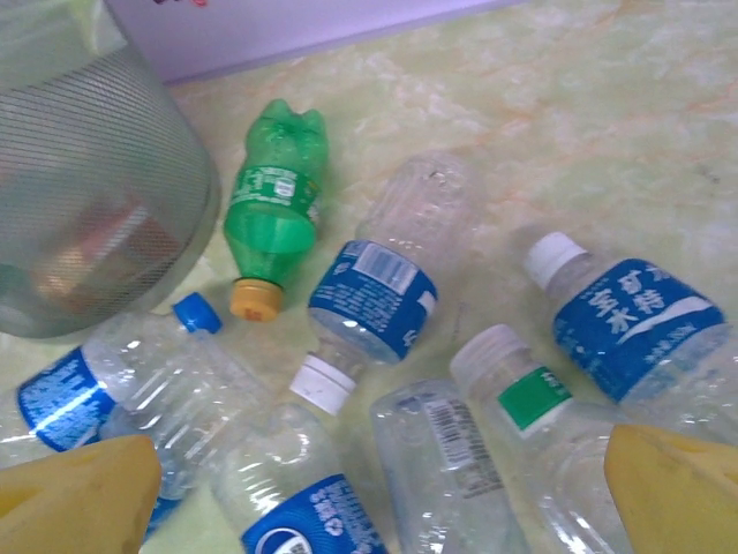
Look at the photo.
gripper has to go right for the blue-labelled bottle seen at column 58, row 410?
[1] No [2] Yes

1

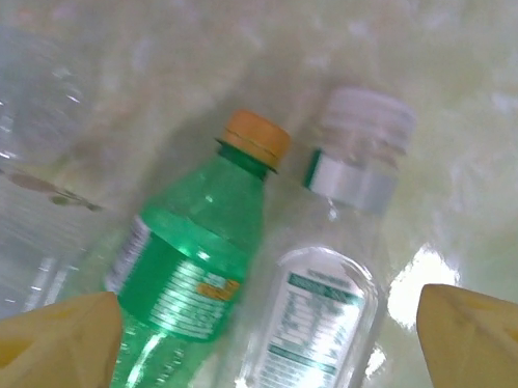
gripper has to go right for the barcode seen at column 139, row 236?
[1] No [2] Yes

1

